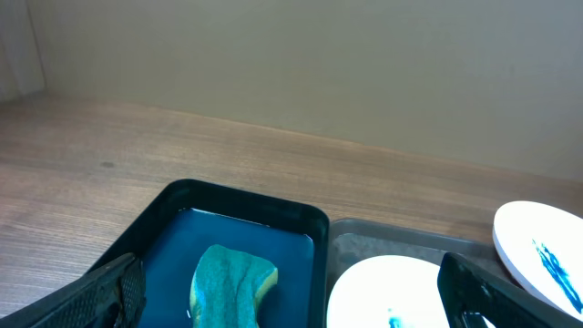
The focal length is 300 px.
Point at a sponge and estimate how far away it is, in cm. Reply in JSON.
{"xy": [232, 284], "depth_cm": 24.3}
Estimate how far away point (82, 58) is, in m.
0.553
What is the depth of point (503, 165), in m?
0.629
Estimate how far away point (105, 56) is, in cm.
54.9
